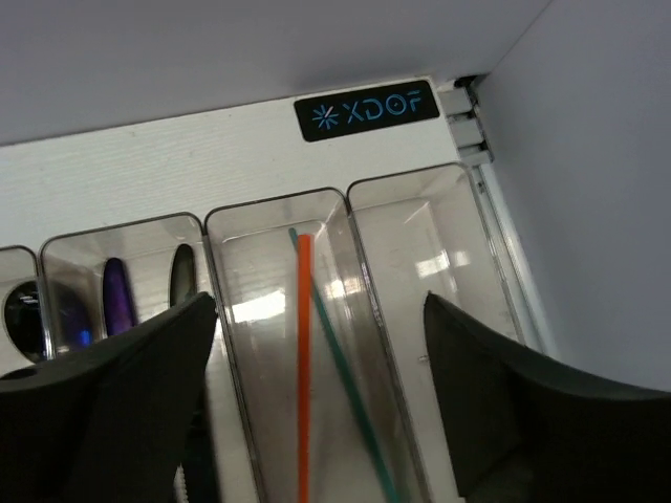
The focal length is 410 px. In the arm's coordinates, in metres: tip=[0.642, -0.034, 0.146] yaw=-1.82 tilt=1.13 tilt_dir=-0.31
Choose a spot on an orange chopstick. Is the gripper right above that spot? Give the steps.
Orange chopstick: pixel (304, 240)
Spot straight below the gripper: (299, 326)
Error right in the picture: about 0.002 m
Error up in the picture: about 0.057 m
Picture right, in the arm's axes = (cos(yaw), sin(yaw)) = (cos(-1.82), sin(-1.82)) = (-0.247, -0.969)
Picture up, in the arm's axes = (-sin(yaw), cos(yaw)) = (0.969, -0.247)
Move = error right * picture right + error up * picture up = 0.002 * (-0.247, -0.969) + 0.057 * (0.969, -0.247) = (0.055, -0.016) m
Goal = tip + move = (0.642, -0.034) + (0.055, -0.016) = (0.697, -0.050) m
Distance to move = sqrt(0.055^2 + (-0.016)^2) = 0.057 m
Lined up (within 0.02 m)? 0.057 >= 0.02, so no
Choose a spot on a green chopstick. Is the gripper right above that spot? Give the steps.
Green chopstick: pixel (346, 374)
Spot straight below the gripper: (299, 326)
Error right in the picture: about 0.032 m
Error up in the picture: about -0.031 m
Picture right, in the arm's axes = (cos(yaw), sin(yaw)) = (cos(-1.82), sin(-1.82)) = (-0.247, -0.969)
Picture up, in the arm's axes = (-sin(yaw), cos(yaw)) = (0.969, -0.247)
Move = error right * picture right + error up * picture up = 0.032 * (-0.247, -0.969) + (-0.031) * (0.969, -0.247) = (-0.038, -0.023) m
Goal = tip + move = (0.642, -0.034) + (-0.038, -0.023) = (0.604, -0.057) m
Distance to move = sqrt((-0.038)^2 + (-0.023)^2) = 0.044 m
Lined up (within 0.02 m)? 0.044 >= 0.02, so no
